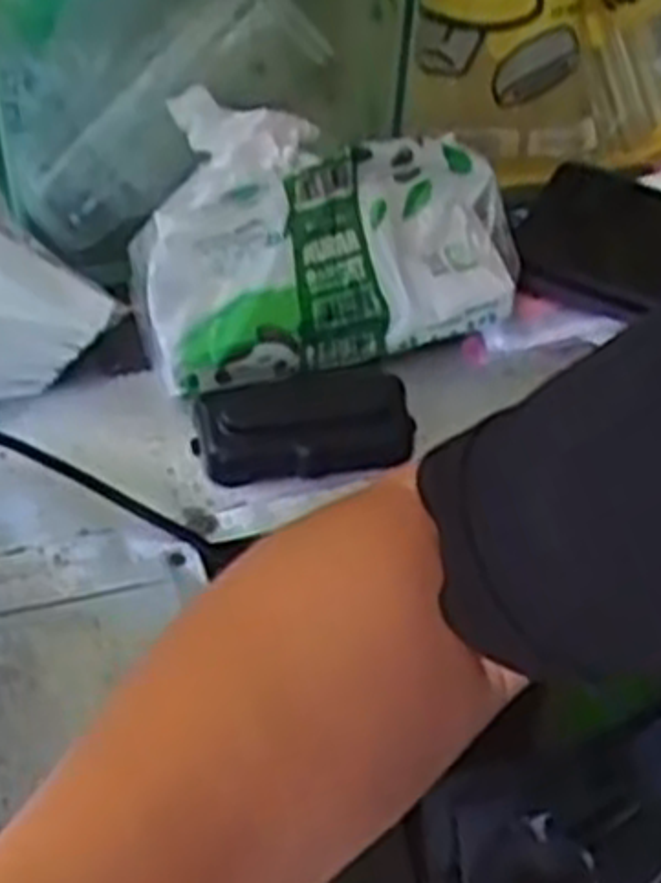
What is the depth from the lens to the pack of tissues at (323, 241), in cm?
67.8
